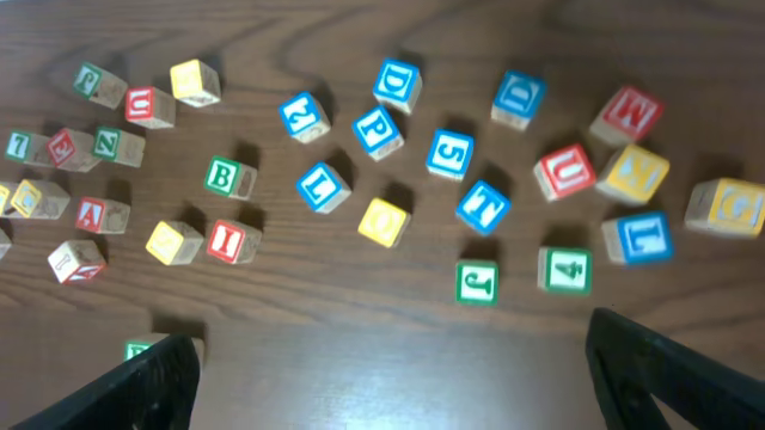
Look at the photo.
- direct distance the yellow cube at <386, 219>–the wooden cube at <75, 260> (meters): 0.30
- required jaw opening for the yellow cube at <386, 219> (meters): 0.03
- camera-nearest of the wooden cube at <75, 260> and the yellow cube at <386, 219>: yellow cube
